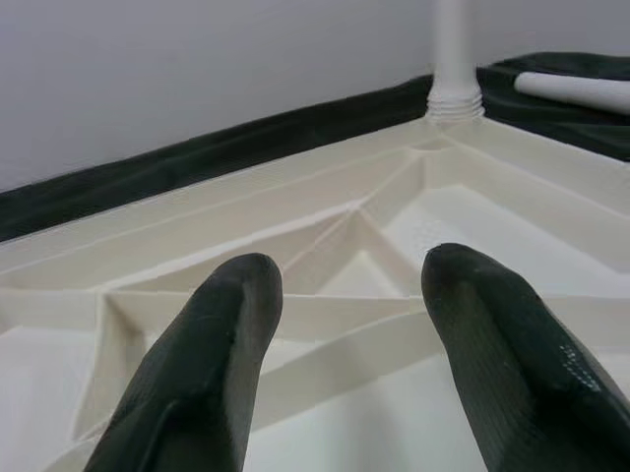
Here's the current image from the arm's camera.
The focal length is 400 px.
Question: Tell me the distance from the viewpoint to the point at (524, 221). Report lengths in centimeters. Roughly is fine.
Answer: approximately 26 cm

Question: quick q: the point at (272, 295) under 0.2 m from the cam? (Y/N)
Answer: Y

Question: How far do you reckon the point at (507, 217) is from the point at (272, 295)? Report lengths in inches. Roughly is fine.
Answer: approximately 9 in

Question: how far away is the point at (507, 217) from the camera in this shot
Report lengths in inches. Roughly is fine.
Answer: approximately 11 in

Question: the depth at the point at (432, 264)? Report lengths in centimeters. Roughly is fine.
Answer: approximately 10 cm

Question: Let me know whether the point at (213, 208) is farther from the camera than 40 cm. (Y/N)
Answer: N

